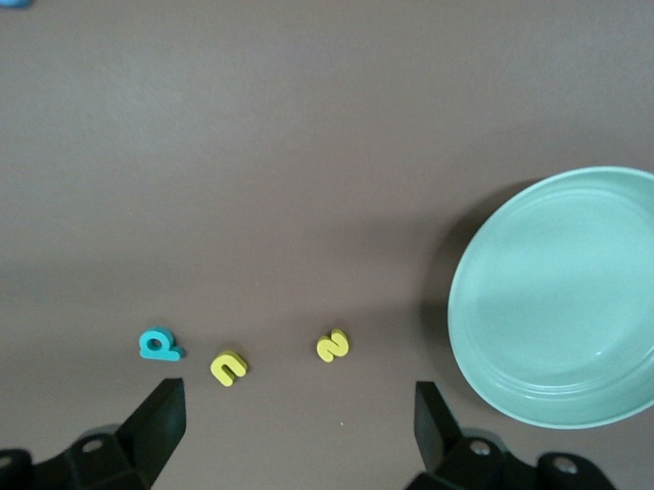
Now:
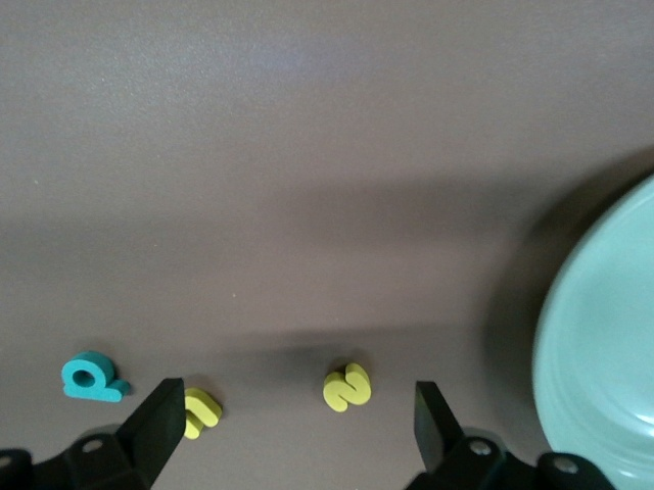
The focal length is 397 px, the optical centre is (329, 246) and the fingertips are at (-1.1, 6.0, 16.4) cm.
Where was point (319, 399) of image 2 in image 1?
[314, 353]
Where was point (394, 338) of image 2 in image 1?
[363, 310]
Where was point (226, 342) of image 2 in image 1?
[250, 318]
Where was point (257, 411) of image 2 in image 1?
[271, 364]
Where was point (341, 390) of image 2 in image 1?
[328, 346]
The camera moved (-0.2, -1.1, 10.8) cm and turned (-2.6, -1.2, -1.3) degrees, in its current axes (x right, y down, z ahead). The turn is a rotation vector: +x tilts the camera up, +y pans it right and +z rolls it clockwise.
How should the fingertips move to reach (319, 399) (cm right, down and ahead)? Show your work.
In image 1: (314, 353)
Lens distortion: small
Corrected for the turn = (314, 353) rotated by (2.6, 1.2, 1.3) degrees = (320, 334)
Shift in y = 334 − 399 = -65 px
Pixels from centre = 334 − 246 = 88 px
Depth = (focal length × move down − pixels from centre × move ahead) ÷ shift = (397 × (-1.1) − 88 × 10.8) ÷ (-65) = (-436.7 − 950.4) ÷ (-65) = -1387.1 ÷ (-65) = 21.3 cm
Right of the camera = (x − centre x) × depth ÷ focal length = (319 − 329) × 21.3 ÷ 397 = -0.5 cm
Down from the camera = (y − centre y) × depth ÷ focal length = (399 − 246) × 21.3 ÷ 397 = 8.2 cm
Offset = (right, down, depth) − fingertips = (-0.5, 8.2, 21.3) − (-1.1, 6.0, 16.4) = (0.6, 2.2, 4.9) cm
If I closed now, would that point be between the fingertips? no
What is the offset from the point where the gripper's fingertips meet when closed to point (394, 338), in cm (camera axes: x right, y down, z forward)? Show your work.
In image 1: (363, 310)
Lens distortion: small
Corrected for the turn = (363, 310) rotated by (2.6, 1.2, 1.3) degrees = (370, 293)
Shift in y = 293 − 338 = -45 px
Pixels from centre = 293 − 246 = 47 px
Depth = (focal length × move down − pixels from centre × move ahead) ÷ shift = (397 × (-1.1) − 47 × 10.8) ÷ (-45) = (-436.7 − 507.6) ÷ (-45) = -944.3 ÷ (-45) = 21.0 cm
Right of the camera = (x − centre x) × depth ÷ focal length = (394 − 329) × 21.0 ÷ 397 = 3.4 cm
Down from the camera = (y − centre y) × depth ÷ focal length = (338 − 246) × 21.0 ÷ 397 = 4.9 cm
Offset = (right, down, depth) − fingertips = (3.4, 4.9, 21.0) − (-1.1, 6.0, 16.4) = (4.5, -1.1, 4.6) cm
If I closed now, would that point be between the fingertips? no
